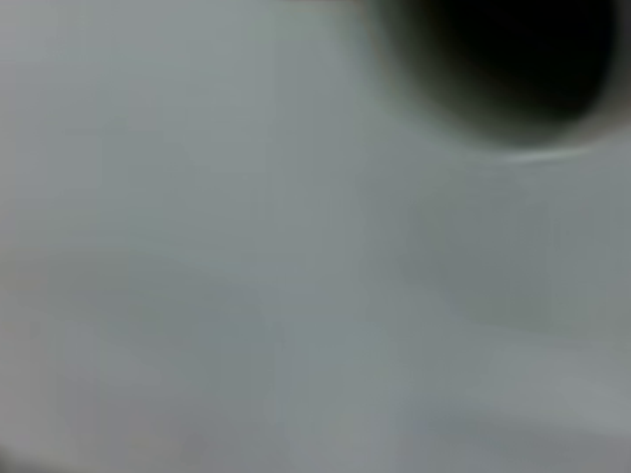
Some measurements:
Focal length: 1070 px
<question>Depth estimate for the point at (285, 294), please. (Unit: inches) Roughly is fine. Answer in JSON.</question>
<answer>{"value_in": 18}</answer>
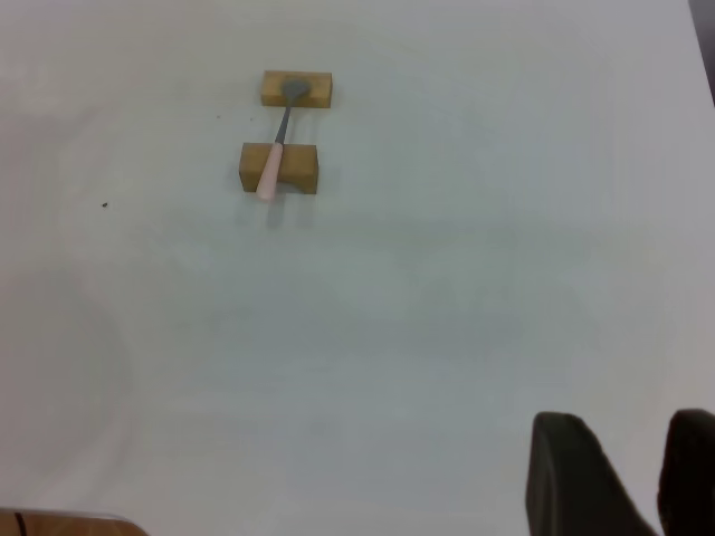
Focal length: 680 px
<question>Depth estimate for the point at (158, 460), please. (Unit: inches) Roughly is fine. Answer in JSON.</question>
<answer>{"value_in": 18}</answer>
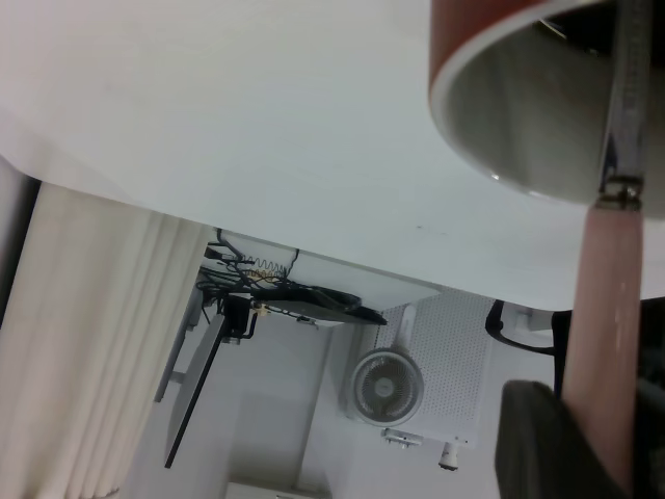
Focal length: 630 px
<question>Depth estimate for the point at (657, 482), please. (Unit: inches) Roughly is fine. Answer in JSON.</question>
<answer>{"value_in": 4}</answer>
